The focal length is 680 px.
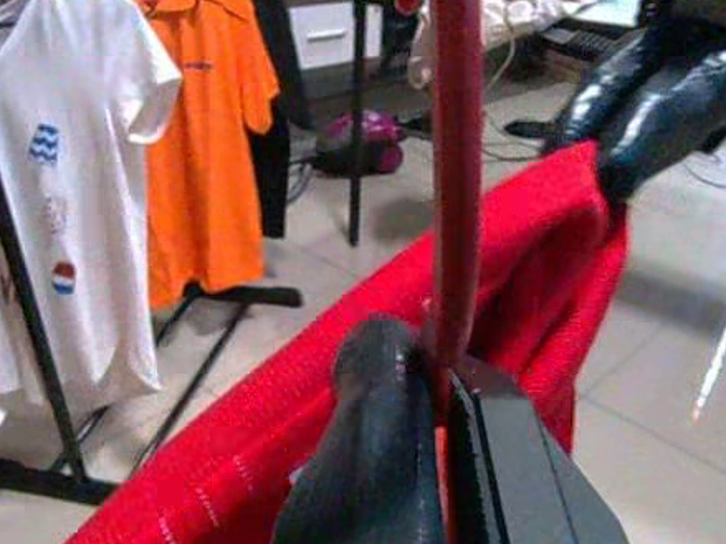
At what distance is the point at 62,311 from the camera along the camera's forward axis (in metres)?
0.995

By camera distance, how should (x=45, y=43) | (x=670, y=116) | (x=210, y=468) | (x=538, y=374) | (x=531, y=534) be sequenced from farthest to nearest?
(x=45, y=43) → (x=670, y=116) → (x=538, y=374) → (x=210, y=468) → (x=531, y=534)

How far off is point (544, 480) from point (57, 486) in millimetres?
1148

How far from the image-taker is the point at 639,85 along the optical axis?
0.671ft

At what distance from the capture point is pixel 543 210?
5.07 inches

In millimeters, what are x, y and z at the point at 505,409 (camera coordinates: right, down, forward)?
(17, 16, 79)

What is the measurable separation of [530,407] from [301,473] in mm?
29

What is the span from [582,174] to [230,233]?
4.188 feet

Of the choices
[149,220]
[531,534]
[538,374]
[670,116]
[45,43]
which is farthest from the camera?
[149,220]

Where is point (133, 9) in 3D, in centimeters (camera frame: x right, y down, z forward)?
(-30.7, -35.0, 90.5)

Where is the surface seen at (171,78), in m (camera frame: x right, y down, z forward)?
(-0.268, -0.269, 0.943)

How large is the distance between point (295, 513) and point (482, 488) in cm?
2.0

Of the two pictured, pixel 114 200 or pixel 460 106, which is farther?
pixel 114 200

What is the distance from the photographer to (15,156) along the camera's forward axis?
0.891 meters

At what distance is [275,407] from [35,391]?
3.335ft

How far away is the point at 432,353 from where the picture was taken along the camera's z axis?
0.086 m

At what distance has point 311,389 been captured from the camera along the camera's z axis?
11.0 centimetres

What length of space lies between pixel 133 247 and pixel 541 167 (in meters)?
0.958

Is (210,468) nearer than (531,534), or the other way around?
(531,534)

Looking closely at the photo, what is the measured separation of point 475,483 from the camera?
0.071m

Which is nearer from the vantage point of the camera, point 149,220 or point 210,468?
point 210,468

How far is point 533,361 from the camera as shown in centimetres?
13.4

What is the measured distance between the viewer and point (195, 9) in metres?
1.147
